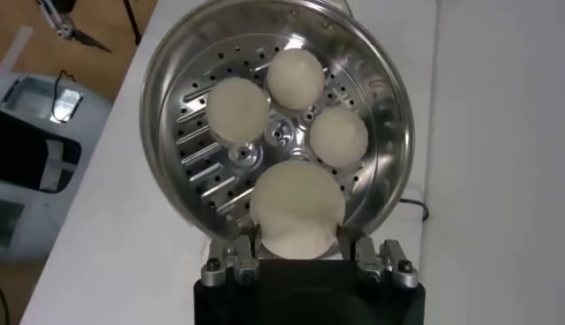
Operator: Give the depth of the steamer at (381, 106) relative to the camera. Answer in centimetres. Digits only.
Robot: 37.6
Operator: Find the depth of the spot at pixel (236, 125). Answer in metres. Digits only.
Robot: 0.338
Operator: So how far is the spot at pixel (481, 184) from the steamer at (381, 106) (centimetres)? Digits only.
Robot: 32.4
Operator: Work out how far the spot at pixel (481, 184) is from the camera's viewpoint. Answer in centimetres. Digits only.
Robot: 54.9
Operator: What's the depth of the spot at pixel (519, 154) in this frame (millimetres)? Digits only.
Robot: 538
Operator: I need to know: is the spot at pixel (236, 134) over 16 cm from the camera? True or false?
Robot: true
